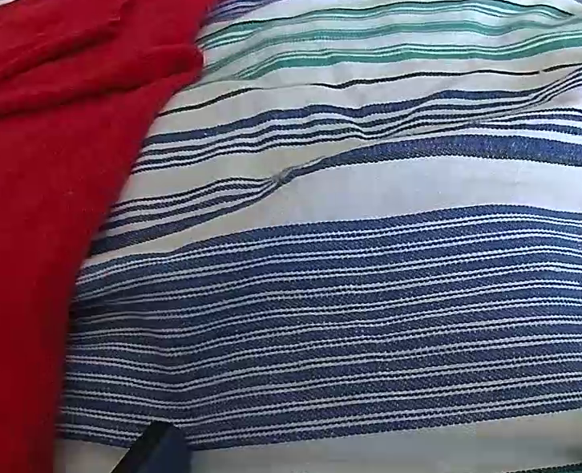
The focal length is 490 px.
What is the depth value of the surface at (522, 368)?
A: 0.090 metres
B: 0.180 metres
A
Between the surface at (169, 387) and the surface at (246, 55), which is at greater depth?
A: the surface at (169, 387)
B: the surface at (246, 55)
B
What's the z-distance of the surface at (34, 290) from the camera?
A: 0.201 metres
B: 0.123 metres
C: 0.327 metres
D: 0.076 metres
B
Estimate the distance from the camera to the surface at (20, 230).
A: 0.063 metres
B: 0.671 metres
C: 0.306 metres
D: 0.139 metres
D
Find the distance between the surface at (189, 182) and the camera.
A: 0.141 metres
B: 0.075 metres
A
